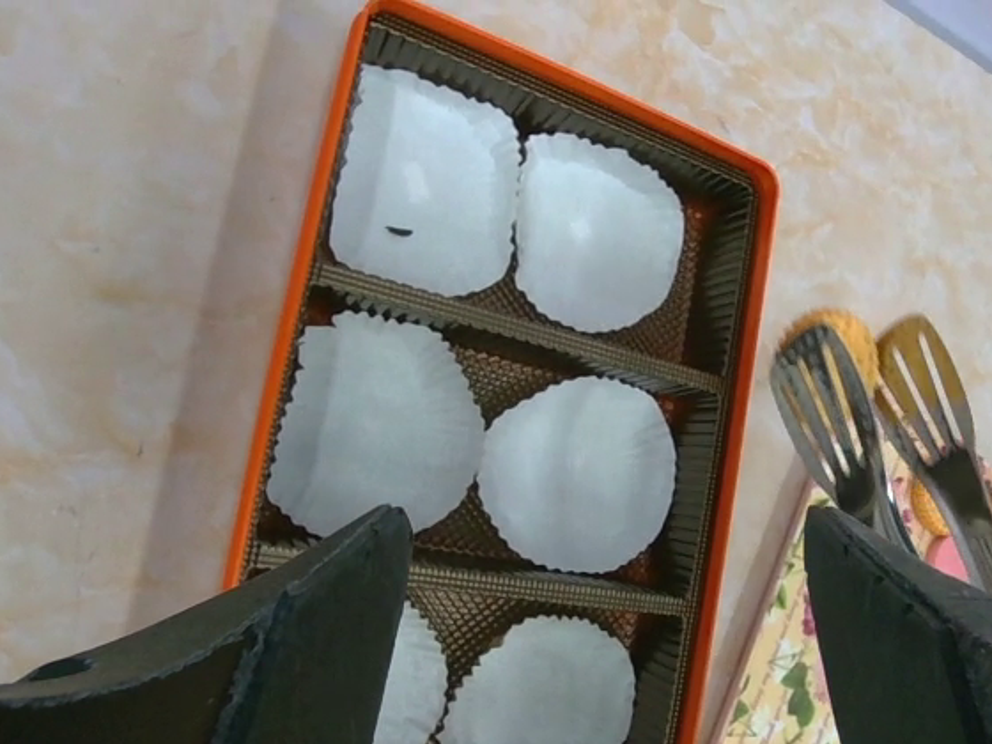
Query: OK, so which way does the orange box near (698, 376) need to be slid to line up with the gripper, left or right in this view?
Result: left
Query: Give the horizontal direction the tray near (709, 169) has to move in to be centred in the image.
Result: left
Query: Which vertical direction in the frame gets the orange box near (698, 376) over to the tray near (709, 169)?
Result: up
